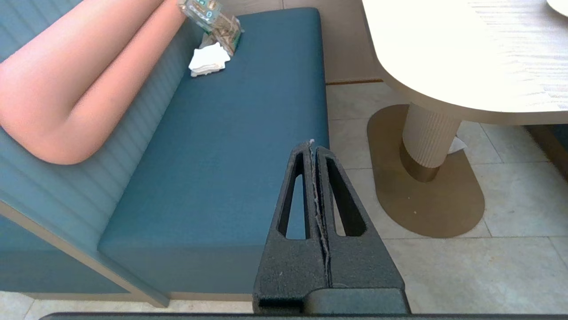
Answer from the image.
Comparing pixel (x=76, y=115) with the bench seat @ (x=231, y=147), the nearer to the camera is pixel (x=76, y=115).
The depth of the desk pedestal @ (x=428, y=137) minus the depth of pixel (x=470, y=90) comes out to 64.8 cm.
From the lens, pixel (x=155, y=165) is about 77.1 cm away.
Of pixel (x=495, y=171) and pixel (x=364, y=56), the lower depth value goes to pixel (x=495, y=171).
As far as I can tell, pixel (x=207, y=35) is 117.6 cm from the camera.
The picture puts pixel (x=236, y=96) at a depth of 92.5 cm.
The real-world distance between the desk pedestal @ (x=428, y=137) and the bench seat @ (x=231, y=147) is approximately 68.0 cm.
